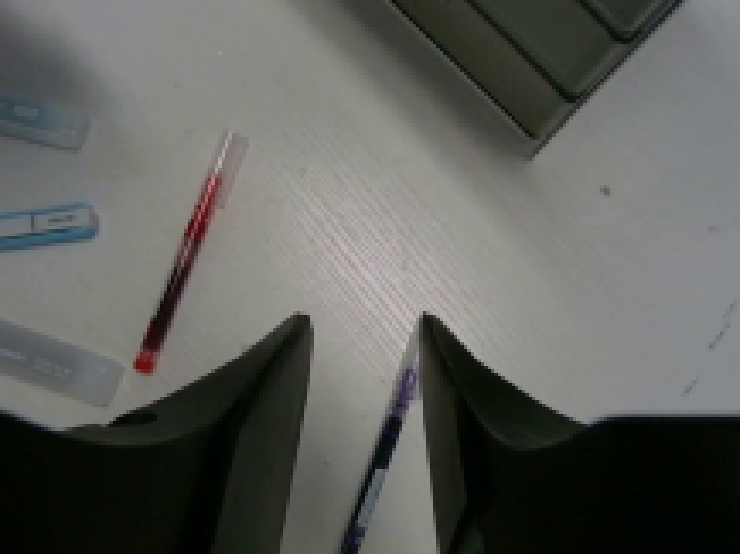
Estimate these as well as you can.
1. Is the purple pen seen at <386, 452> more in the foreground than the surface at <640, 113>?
Yes
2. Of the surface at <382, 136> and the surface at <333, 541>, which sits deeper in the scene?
The surface at <382, 136>
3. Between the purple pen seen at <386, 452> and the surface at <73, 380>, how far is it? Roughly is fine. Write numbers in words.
Seventeen centimetres
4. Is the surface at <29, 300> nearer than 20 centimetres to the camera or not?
No
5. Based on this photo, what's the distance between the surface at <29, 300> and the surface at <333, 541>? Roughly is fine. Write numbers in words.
Twenty-one centimetres
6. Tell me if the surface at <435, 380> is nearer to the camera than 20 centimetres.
Yes
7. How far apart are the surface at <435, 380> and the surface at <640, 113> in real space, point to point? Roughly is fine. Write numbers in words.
Thirty centimetres
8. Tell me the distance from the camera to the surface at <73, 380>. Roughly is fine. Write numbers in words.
Twenty-seven centimetres
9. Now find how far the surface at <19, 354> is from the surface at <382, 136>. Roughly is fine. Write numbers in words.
Twenty-three centimetres
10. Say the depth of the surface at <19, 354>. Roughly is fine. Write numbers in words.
Twenty-seven centimetres
